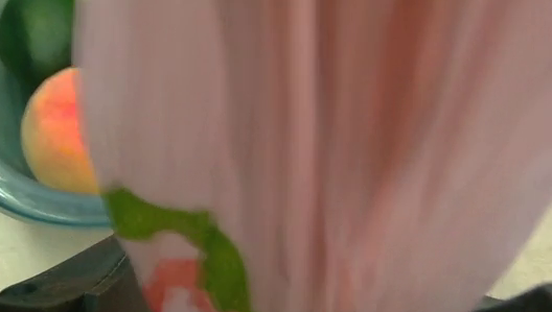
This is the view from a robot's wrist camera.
Q1. I'd like to know which is nearer the camera: pixel <30, 262> or pixel <79, 223>.
A1. pixel <79, 223>

Q2. So how far away from us is pixel <12, 84> in this picture in cm?
A2. 26.6

Q3. Depth to pixel <72, 48>, please. [cm]
A3. 26.4

Q4. Estimate the distance from the camera to pixel <54, 72>. [cm]
A4. 25.6

